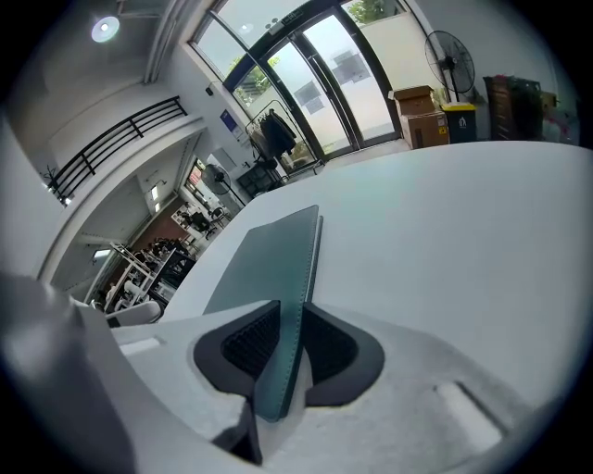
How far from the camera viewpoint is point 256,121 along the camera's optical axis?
227.7 centimetres

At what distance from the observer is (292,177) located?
10.617ft

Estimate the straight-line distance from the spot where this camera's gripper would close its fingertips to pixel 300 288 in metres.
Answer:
0.02

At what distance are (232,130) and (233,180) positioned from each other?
117.7 cm

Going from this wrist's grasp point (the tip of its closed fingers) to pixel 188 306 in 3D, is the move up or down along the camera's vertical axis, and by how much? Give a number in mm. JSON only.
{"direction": "down", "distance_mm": 98}

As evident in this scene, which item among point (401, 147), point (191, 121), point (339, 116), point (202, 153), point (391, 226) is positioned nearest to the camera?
point (391, 226)

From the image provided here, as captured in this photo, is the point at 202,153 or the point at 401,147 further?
the point at 202,153

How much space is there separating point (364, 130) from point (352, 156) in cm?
53.5

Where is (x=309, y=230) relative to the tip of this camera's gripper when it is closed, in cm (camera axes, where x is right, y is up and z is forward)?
(2.7, 5.6, 7.0)

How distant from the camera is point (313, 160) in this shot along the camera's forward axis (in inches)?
114.43

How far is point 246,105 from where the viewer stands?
7.589ft

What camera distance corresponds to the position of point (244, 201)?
3438mm

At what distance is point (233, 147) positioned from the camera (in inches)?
116.28

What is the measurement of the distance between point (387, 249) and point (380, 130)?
2845mm

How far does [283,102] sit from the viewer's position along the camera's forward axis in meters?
2.04

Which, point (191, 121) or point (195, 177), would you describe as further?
point (195, 177)

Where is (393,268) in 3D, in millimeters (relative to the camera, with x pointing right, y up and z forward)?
(78, -28, 94)

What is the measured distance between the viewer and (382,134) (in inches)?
73.81

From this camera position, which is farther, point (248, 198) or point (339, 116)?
point (248, 198)

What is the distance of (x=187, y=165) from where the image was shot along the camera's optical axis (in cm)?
411.1

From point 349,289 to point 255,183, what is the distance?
3759 millimetres

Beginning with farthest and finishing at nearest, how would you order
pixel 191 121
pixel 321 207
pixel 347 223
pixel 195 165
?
1. pixel 195 165
2. pixel 191 121
3. pixel 321 207
4. pixel 347 223

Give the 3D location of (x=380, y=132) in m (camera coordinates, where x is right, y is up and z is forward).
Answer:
(1.499, 1.721, 1.877)

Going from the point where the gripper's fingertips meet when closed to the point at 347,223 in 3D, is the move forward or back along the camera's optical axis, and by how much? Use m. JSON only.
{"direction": "forward", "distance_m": 0.052}

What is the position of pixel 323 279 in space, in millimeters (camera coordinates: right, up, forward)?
(29, -43, 125)

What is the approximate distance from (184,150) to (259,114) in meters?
3.10

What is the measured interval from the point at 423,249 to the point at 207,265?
398mm
